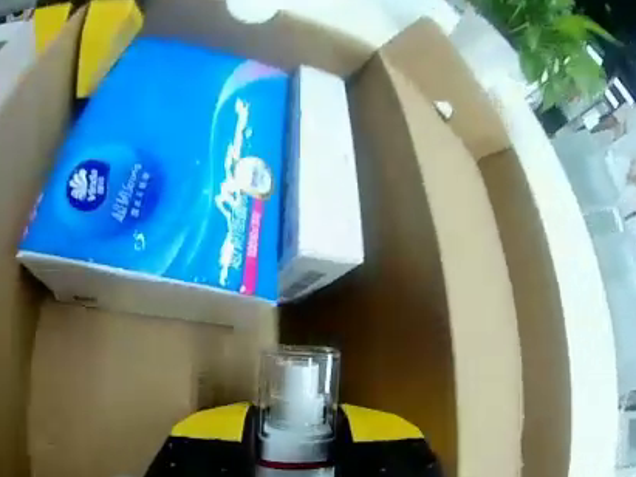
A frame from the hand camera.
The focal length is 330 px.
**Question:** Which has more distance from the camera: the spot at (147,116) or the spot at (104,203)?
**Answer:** The spot at (147,116).

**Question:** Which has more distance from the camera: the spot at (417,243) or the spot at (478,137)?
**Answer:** The spot at (478,137).

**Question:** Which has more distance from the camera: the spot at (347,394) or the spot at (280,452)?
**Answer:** The spot at (347,394).

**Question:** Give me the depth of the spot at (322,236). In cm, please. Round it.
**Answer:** About 12 cm.

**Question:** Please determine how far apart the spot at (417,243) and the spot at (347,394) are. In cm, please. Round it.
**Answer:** About 7 cm.

